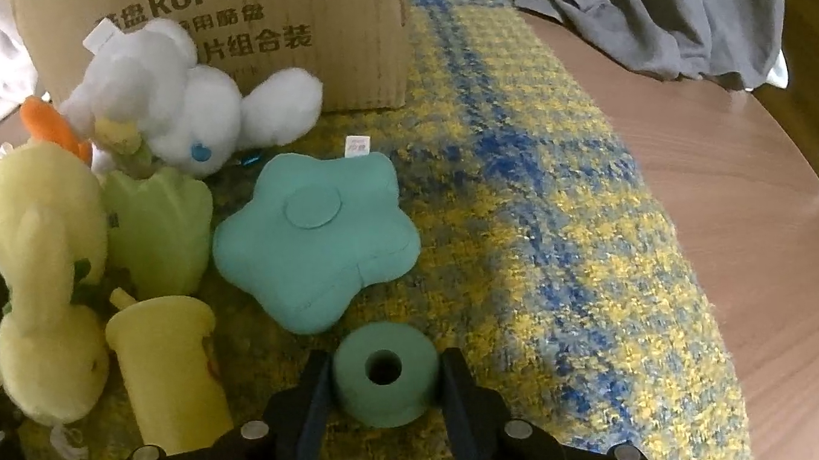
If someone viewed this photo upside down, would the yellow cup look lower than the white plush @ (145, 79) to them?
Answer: no
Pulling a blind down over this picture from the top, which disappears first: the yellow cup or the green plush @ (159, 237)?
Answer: the green plush
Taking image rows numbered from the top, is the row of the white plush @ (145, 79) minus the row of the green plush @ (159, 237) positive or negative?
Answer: negative
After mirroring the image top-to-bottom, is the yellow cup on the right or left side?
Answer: left
